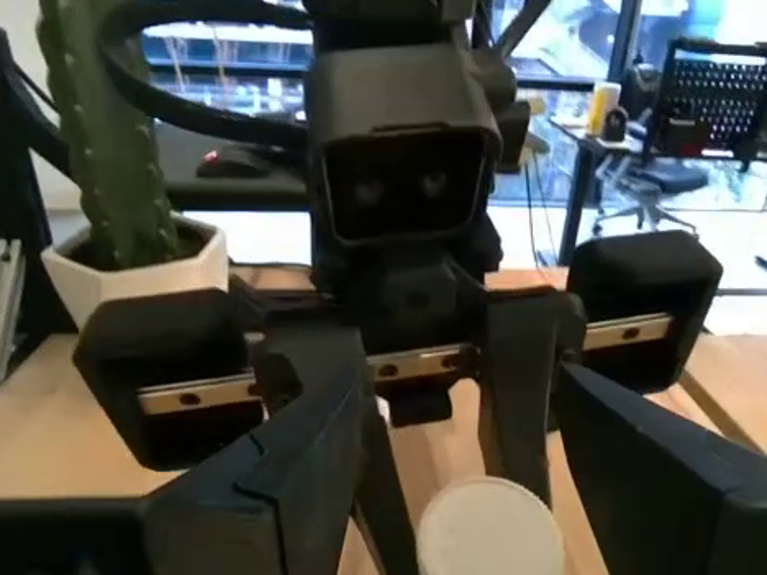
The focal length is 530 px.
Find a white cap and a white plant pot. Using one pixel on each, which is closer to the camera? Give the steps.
White cap: at (489, 531), depth ≈ 9.3 cm
White plant pot: at (87, 285), depth ≈ 41.1 cm
Compare the depths: 9.3 < 41.1
Answer: white cap
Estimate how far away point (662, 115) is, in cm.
210.4
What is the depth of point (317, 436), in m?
0.07
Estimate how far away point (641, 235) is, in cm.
17.6
